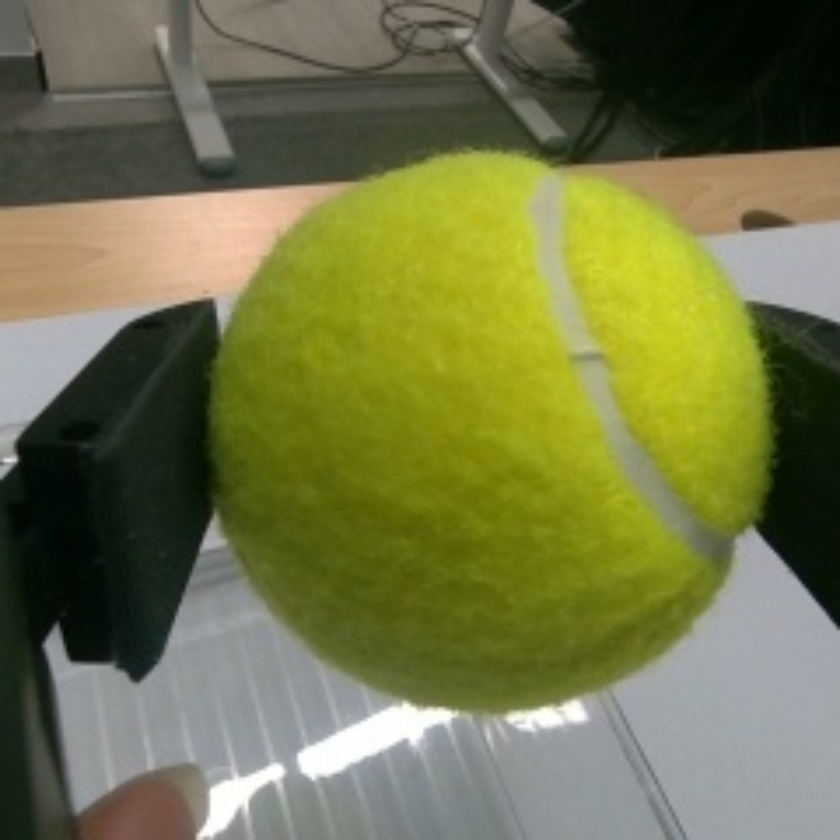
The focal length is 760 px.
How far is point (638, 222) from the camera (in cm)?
7.0
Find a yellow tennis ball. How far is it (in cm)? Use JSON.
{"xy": [491, 428], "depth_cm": 6.1}
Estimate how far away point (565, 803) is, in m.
0.22
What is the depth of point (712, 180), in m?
0.52
